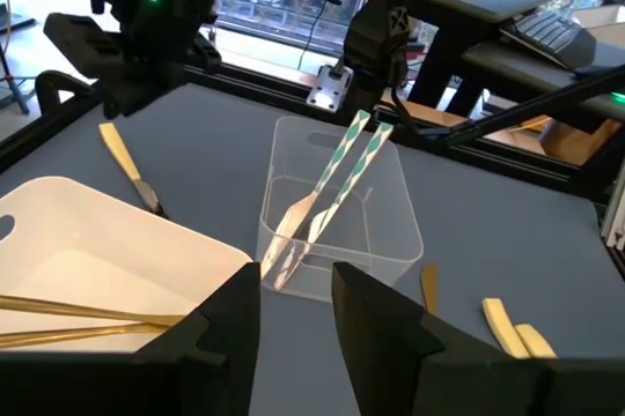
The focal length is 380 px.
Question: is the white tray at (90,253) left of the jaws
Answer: yes

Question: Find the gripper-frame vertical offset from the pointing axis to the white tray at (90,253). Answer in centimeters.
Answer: Move 9.5 centimeters down.

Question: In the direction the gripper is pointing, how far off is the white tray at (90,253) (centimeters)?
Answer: That'd be 20.6 centimeters.

